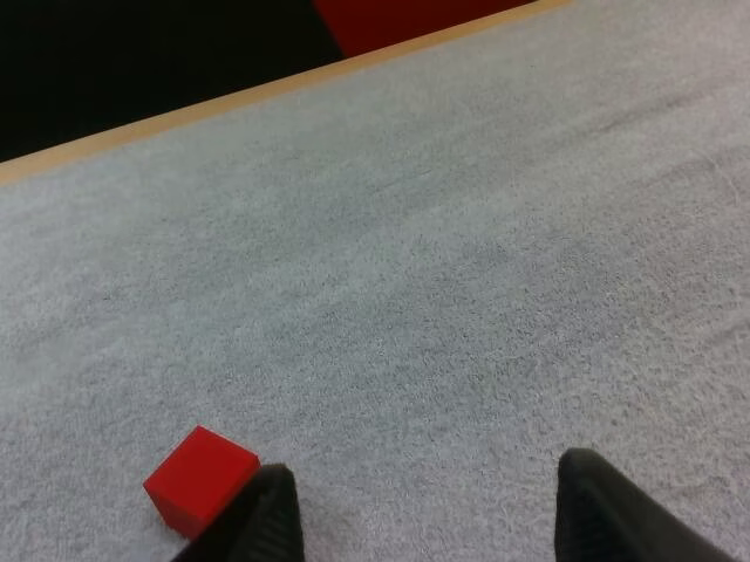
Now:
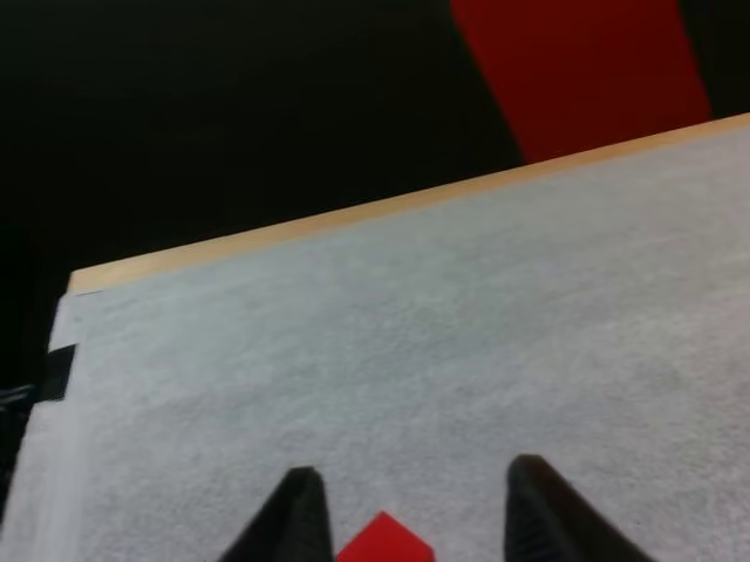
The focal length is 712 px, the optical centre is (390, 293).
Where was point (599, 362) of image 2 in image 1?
[427, 247]
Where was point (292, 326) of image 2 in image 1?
[91, 249]
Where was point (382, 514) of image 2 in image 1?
[198, 430]
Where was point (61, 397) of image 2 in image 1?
out of view
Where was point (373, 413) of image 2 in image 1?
[190, 330]
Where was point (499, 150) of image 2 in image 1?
[322, 56]
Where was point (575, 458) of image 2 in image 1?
[407, 344]
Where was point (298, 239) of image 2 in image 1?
[94, 156]
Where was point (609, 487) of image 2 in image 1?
[442, 367]
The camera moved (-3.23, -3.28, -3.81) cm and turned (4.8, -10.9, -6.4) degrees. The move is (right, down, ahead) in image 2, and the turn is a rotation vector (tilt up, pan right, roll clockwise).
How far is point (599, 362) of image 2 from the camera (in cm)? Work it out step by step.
In image 1: (427, 247)
Lens distortion: small
Corrected for the turn = (427, 247) rotated by (-4.8, 10.9, 6.4) degrees = (567, 319)
Shift in y = 319 - 362 = -43 px
Pixels from centre = 319 - 293 = 26 px
Depth = (focal length × move down - pixels from centre × move ahead) / shift = (712 × (-3.28) - 26 × (-3.81)) / (-43) = (-2335.36 - (-99.06)) / (-43) = -2236.3 / (-43) = 52.0 cm
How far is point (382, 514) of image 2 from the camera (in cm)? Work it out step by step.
In image 1: (198, 430)
Lens distortion: small
Corrected for the turn = (198, 430) rotated by (-4.8, 10.9, 6.4) degrees = (318, 473)
Shift in x = 318 - 382 = -64 px
Pixels from centre = 318 - 390 = -72 px
Depth = (focal length × move right - pixels from centre × move ahead) / shift = (712 × (-3.23) - (-72) × (-3.81)) / (-64) = (-2299.76 - 274.32) / (-64) = -2574.08 / (-64) = 40.2 cm
